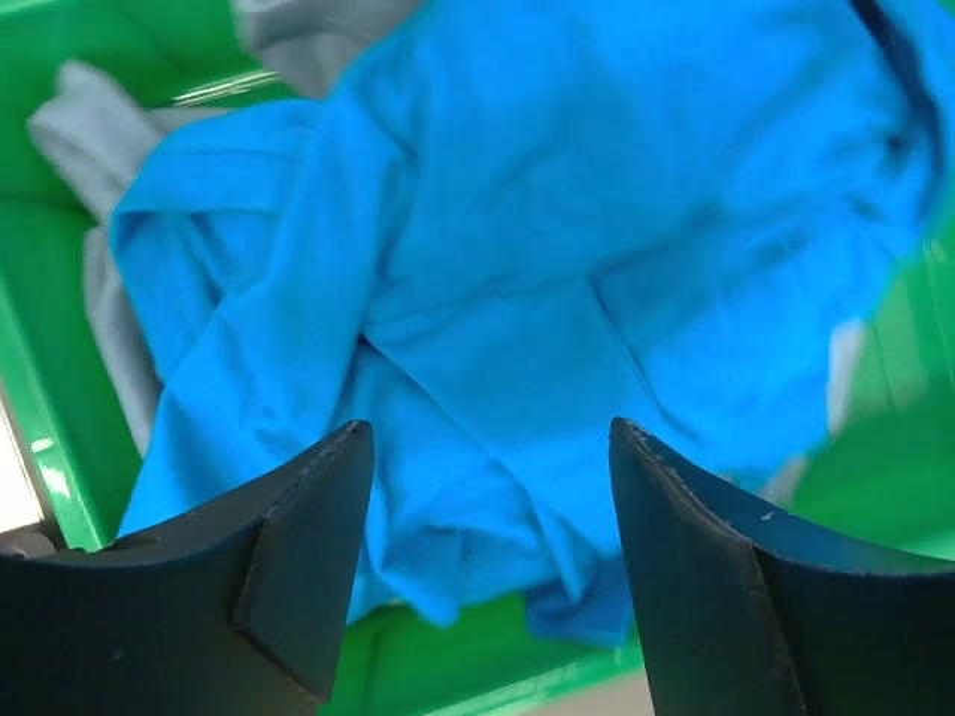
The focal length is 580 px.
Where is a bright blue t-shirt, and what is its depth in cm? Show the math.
Pixel: (521, 269)
Endpoints: (94, 322), (860, 322)
Size in the image = 860 - 94 = 766 px
True size ~ 24.6 cm
Depth = focal length * true size / size in the image = 580 * 24.6 / 766 = 18.6 cm
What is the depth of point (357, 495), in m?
0.131
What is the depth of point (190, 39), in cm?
18.4
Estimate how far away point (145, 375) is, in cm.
18.5
